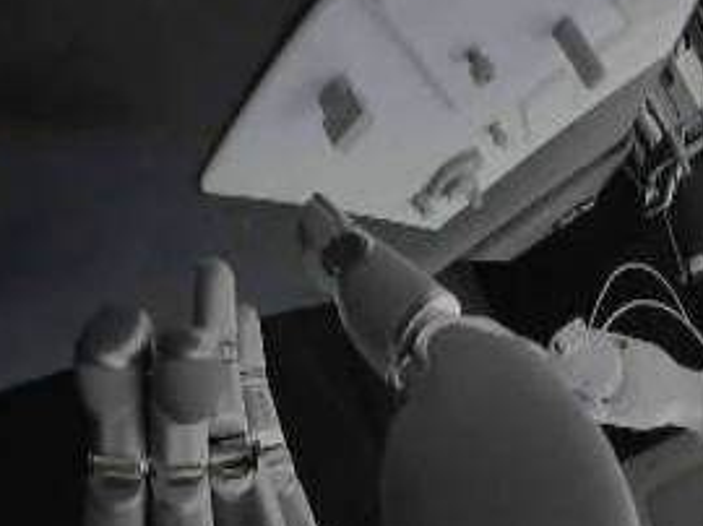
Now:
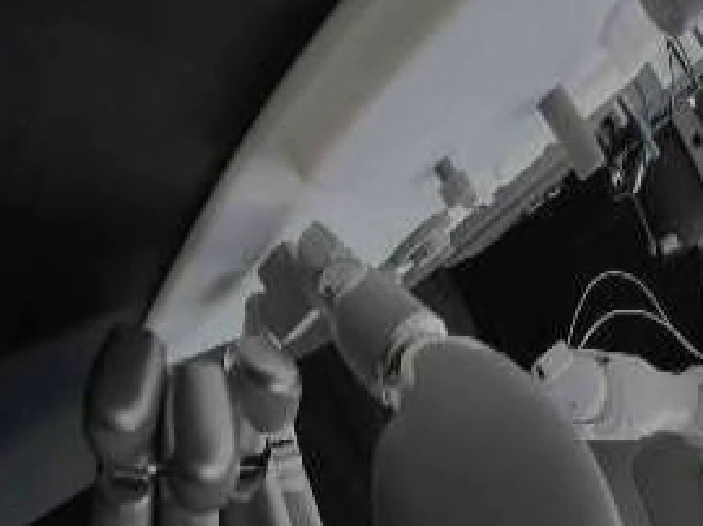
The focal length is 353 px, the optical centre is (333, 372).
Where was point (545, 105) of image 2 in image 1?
[560, 32]
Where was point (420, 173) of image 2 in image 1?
[456, 57]
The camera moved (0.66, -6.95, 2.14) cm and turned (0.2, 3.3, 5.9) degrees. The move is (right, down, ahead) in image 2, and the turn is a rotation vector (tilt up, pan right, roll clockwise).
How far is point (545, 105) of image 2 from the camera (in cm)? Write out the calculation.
In image 1: (560, 32)
Lens distortion: too large to triangulate
Depth by eye ≈ 13.1 cm
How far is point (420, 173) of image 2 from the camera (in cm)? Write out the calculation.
In image 1: (456, 57)
Lens distortion: too large to triangulate
Depth by eye ≈ 12.5 cm
